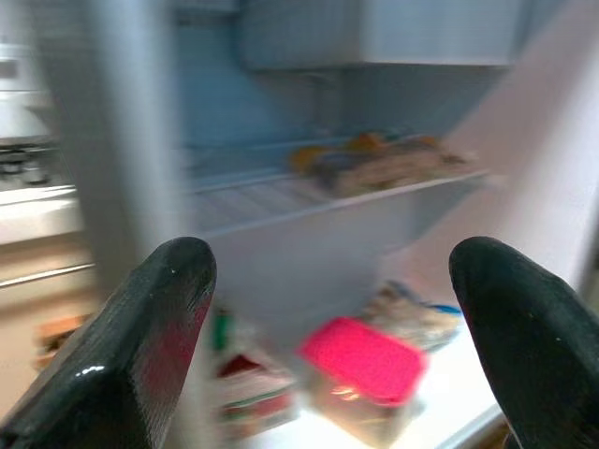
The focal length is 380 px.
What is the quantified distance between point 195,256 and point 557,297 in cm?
7.3

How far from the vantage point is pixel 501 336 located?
0.254 feet

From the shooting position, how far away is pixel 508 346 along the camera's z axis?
0.247ft

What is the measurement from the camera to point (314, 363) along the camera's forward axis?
0.348 metres

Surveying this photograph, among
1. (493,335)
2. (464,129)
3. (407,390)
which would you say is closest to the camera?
(493,335)

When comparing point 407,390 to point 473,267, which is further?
point 407,390

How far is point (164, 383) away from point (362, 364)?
0.292 metres

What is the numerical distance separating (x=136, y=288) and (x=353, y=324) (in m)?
0.330

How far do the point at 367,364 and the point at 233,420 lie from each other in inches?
4.86

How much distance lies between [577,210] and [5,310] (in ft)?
2.190

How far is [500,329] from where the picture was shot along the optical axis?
7.8 cm

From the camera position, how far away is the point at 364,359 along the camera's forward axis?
33.8 cm

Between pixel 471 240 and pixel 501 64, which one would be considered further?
pixel 501 64

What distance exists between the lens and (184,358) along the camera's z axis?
0.081 metres

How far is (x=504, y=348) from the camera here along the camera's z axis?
0.077 m

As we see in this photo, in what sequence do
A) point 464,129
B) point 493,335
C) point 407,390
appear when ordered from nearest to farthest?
point 493,335 < point 407,390 < point 464,129

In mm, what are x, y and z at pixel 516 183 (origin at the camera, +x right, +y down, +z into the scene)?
(214, -42, 380)

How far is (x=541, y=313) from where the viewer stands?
0.219 feet

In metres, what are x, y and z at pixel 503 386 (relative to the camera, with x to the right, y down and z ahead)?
(0.041, 0.033, 0.077)

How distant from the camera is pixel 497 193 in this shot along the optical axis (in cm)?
39.7

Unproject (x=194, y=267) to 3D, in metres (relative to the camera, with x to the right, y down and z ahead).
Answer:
(-0.024, 0.010, 0.085)

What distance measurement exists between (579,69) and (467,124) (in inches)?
4.10

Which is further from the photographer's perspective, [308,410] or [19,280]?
[19,280]
